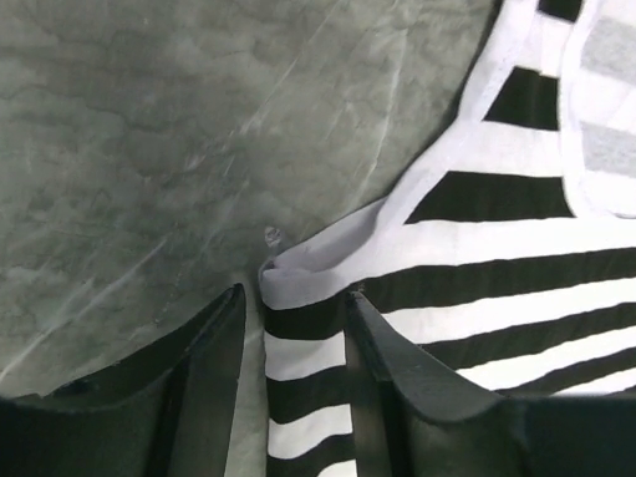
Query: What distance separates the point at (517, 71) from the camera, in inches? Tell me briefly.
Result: The depth of the point at (517, 71) is 6.9in.
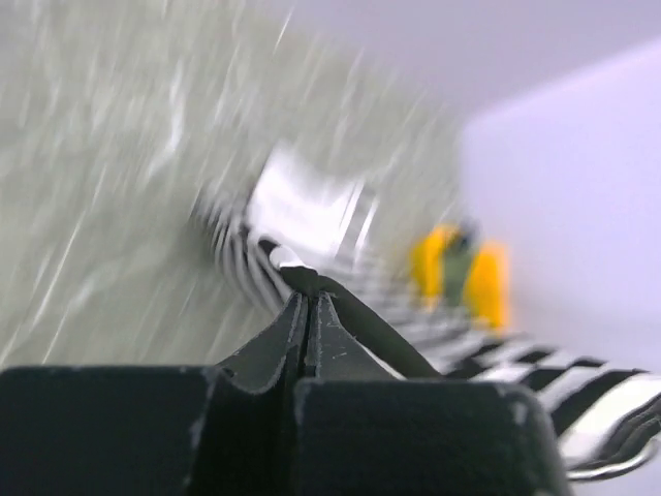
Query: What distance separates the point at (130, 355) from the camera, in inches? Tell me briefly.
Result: The depth of the point at (130, 355) is 16.4in.
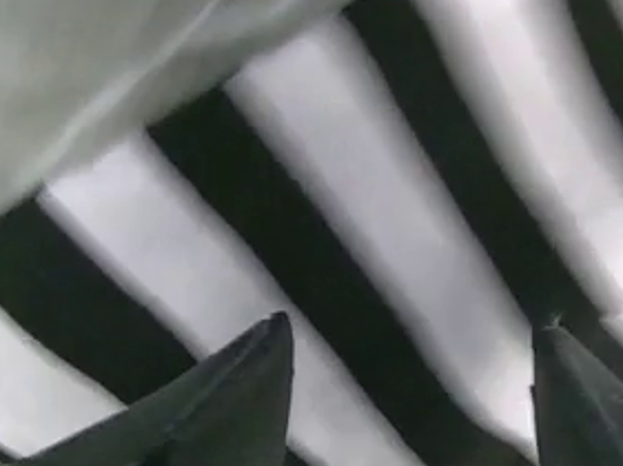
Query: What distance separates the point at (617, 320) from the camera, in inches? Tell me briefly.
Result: The depth of the point at (617, 320) is 8.4in.
